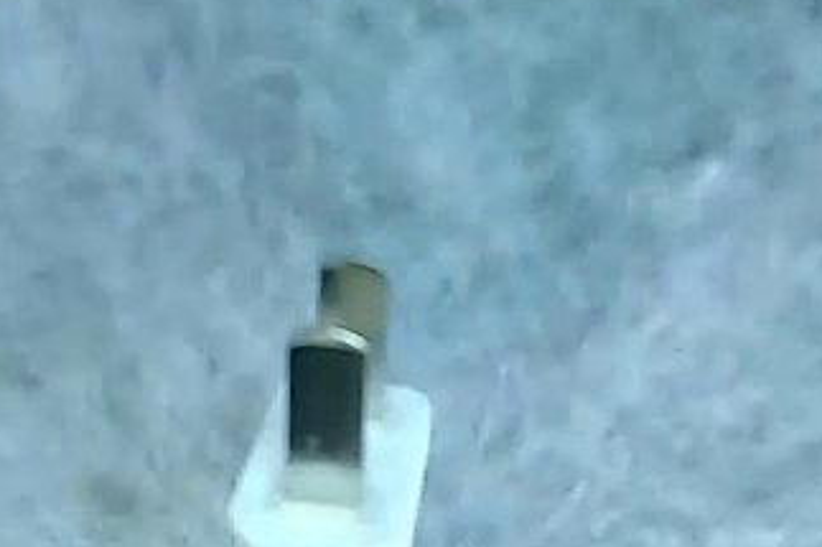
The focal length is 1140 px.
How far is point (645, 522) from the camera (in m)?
0.137
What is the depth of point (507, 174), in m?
0.118
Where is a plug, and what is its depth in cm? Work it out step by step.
Position in the image: (327, 492)
Edges: (233, 500), (411, 542)
Size in the image = √((411 - 233)² + (542 - 500)²) = 183 px
Physical size ≈ 1.5 cm
Depth = focal length × physical size / size in the image = 1140 × 1.5 / 183 = 9.3 cm
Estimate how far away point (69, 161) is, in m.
0.126
